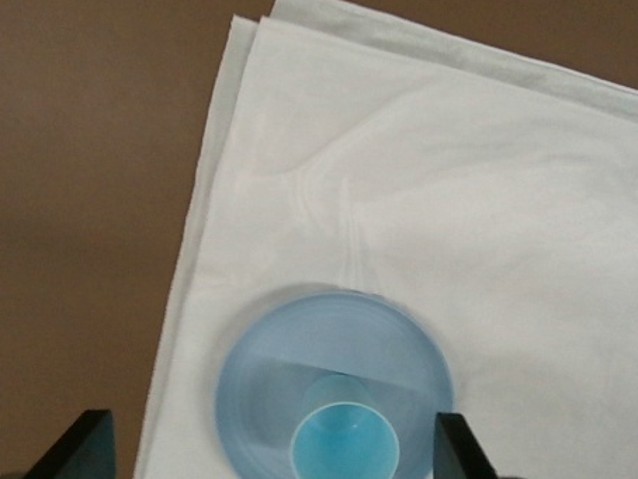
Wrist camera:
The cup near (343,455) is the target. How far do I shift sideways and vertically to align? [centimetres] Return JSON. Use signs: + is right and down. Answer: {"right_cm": 3.8, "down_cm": 13.4}
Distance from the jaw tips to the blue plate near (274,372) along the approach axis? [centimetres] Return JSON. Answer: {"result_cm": 29.1}
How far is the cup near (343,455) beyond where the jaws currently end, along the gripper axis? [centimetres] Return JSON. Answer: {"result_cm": 25.6}
